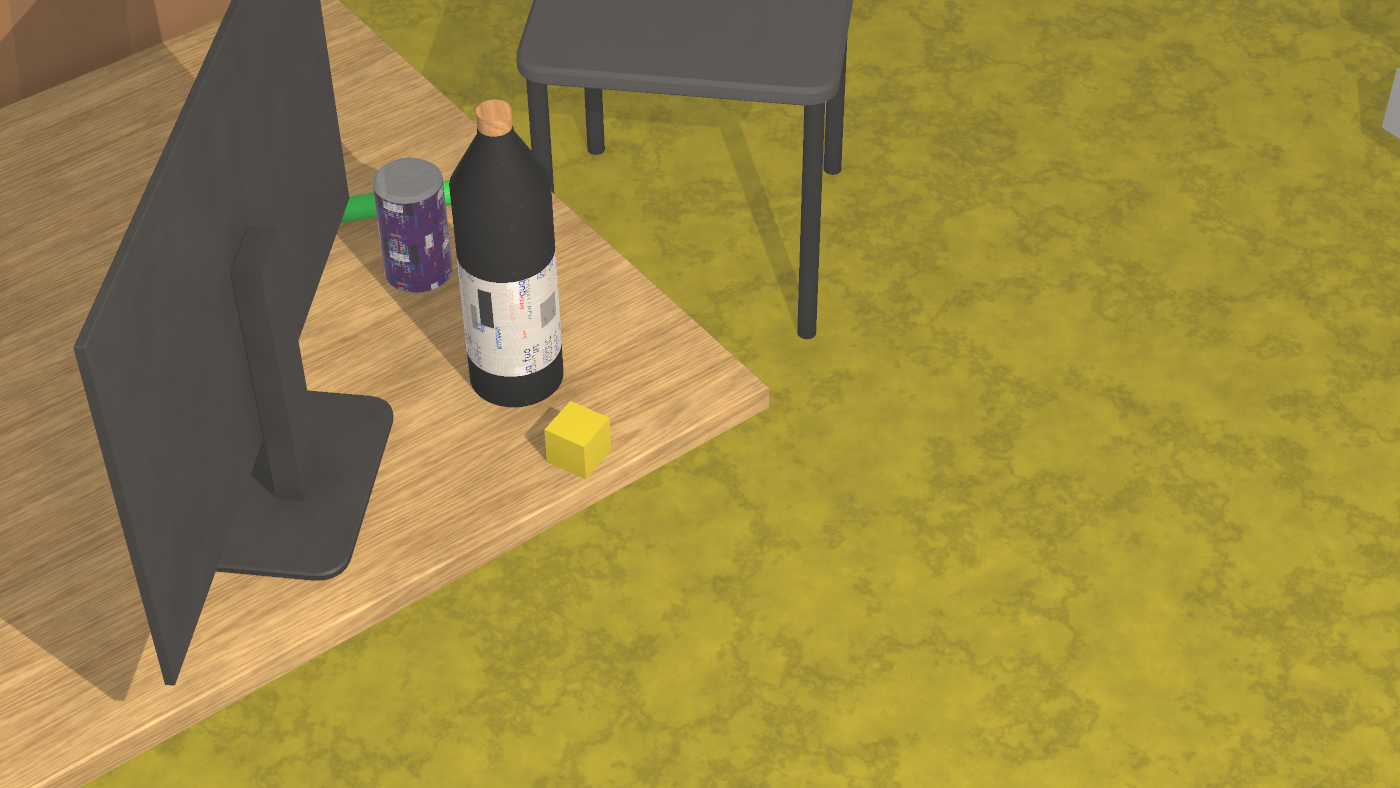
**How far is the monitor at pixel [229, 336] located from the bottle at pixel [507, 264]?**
0.26 m

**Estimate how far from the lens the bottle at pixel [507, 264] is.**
2.03 m

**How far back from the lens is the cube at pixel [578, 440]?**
2.07 m

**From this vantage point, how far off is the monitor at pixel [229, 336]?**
1.89 m

